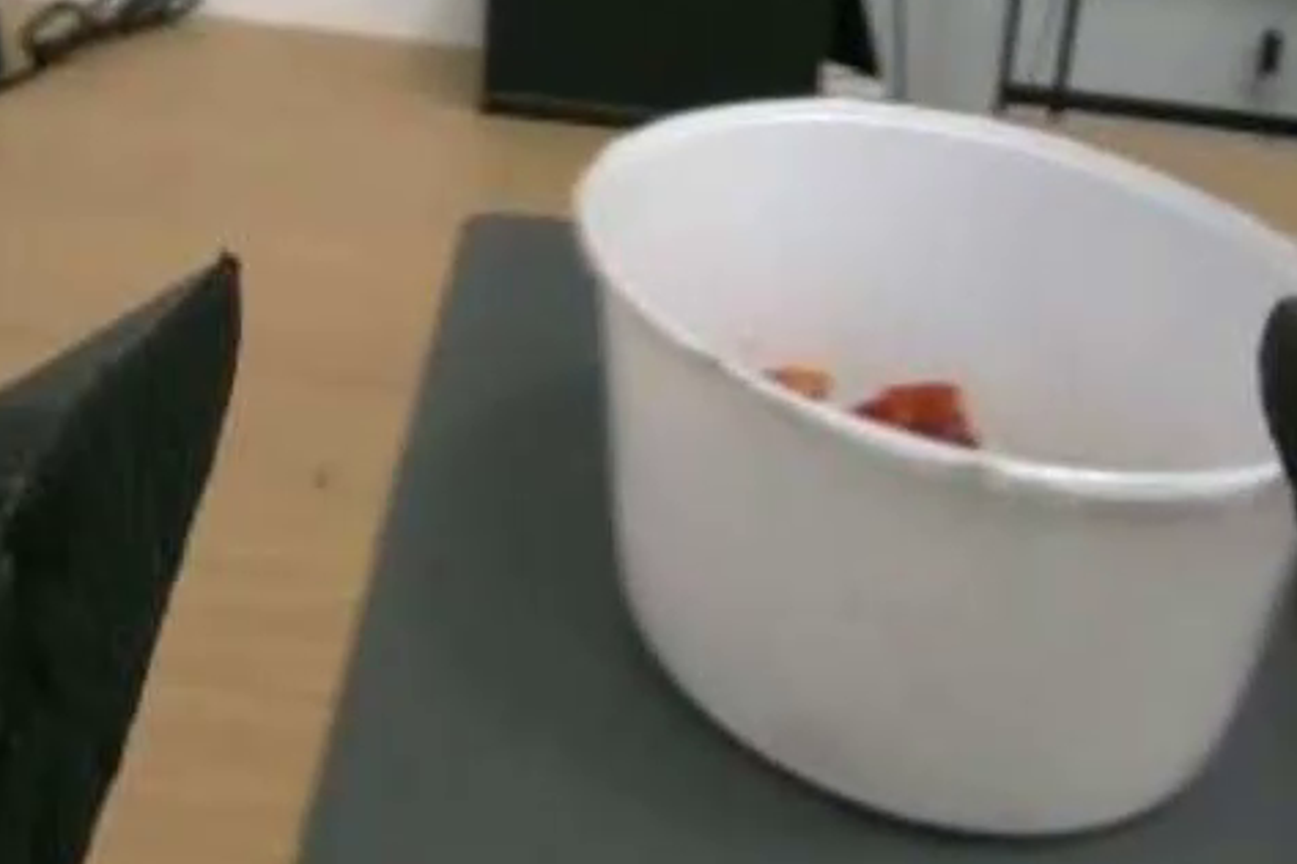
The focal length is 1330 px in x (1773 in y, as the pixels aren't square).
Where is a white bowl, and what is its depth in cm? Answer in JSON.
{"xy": [996, 637], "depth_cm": 31.6}
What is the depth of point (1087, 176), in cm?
47.3
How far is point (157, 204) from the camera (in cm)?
63.3
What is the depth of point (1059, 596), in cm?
31.0
